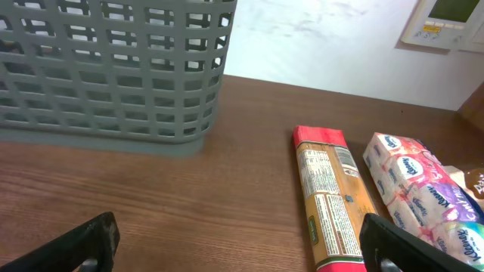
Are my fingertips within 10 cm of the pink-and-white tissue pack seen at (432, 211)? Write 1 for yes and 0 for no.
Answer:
0
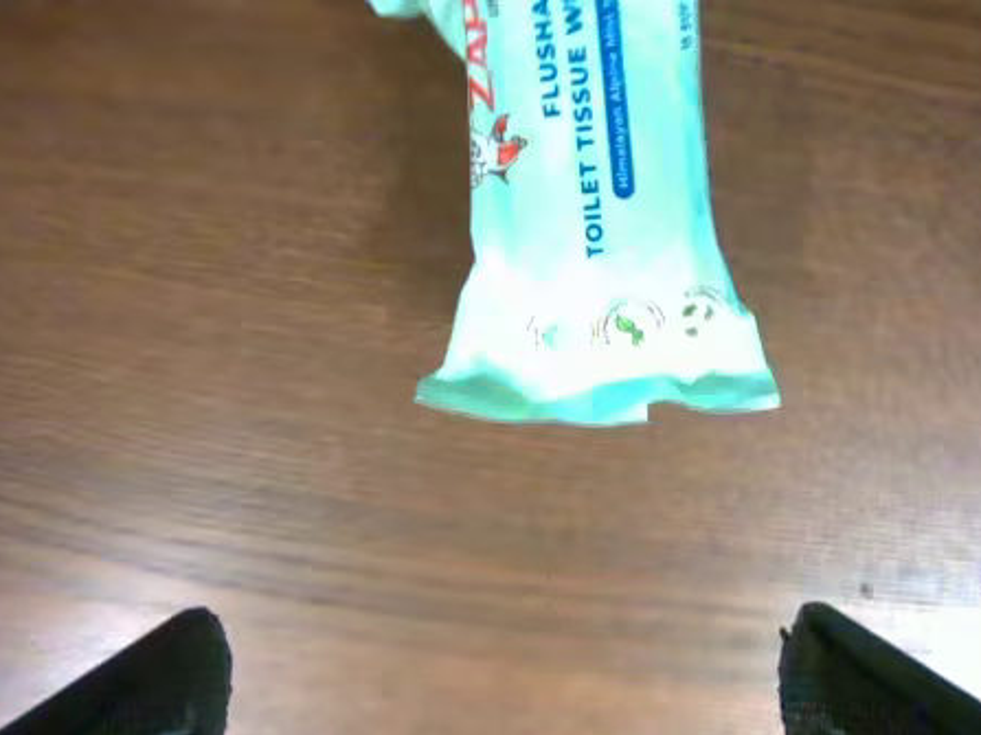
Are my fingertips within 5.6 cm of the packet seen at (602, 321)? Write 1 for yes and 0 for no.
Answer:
0
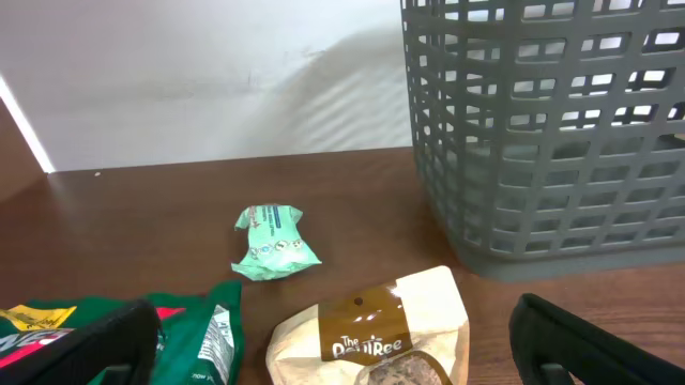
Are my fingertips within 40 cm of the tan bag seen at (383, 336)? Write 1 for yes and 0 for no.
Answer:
1
